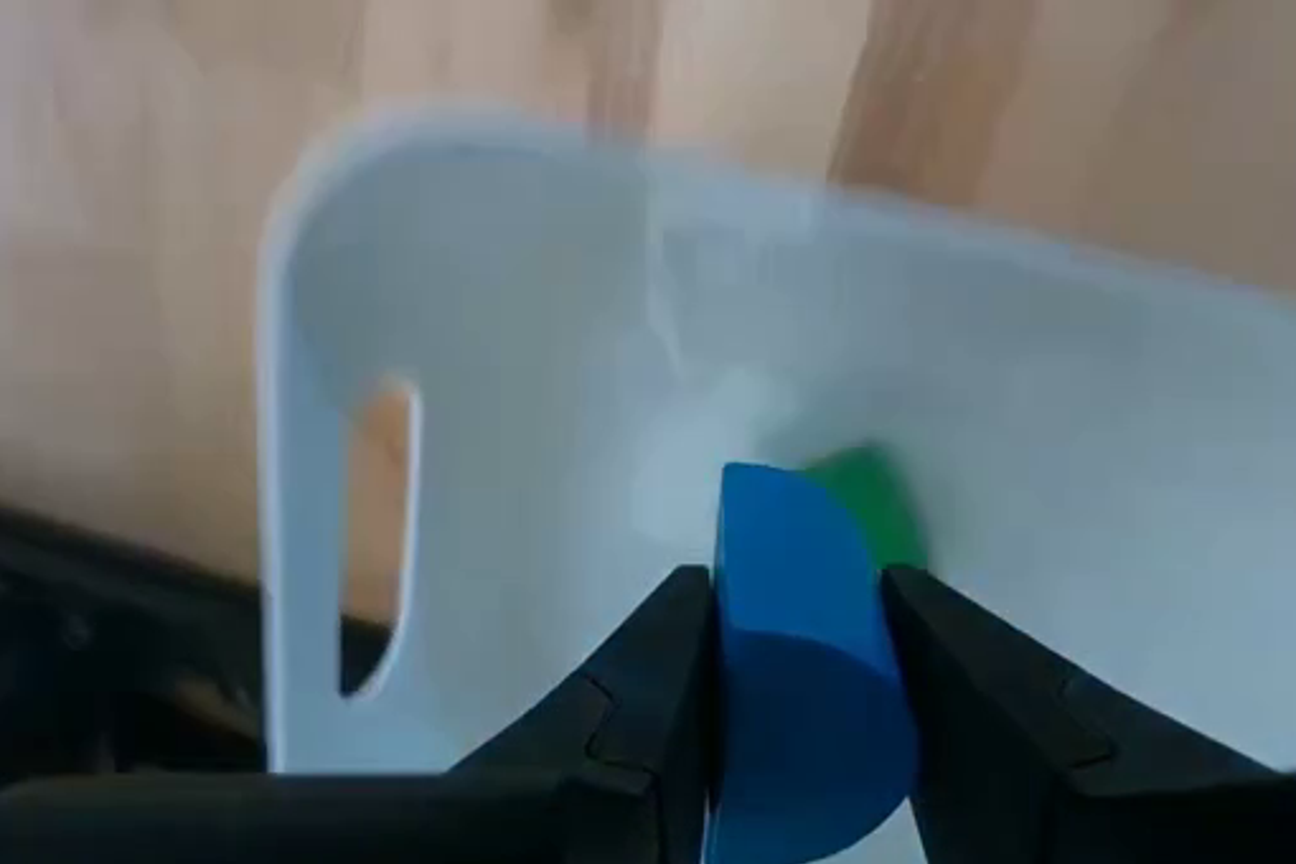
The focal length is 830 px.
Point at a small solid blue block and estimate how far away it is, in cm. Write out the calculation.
Pixel: (819, 738)
Edges: (722, 668), (897, 675)
Apparent size = sqrt((897 - 722)**2 + (675 - 668)**2) = 175 px
Actual size ~ 1.7 cm
Distance from the camera = focal length * actual size / apparent size = 830 * 1.7 / 175 = 8.1 cm
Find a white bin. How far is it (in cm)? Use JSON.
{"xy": [1208, 466], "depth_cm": 15.9}
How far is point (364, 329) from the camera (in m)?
0.109
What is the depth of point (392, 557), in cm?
20.7
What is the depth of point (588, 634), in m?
0.203
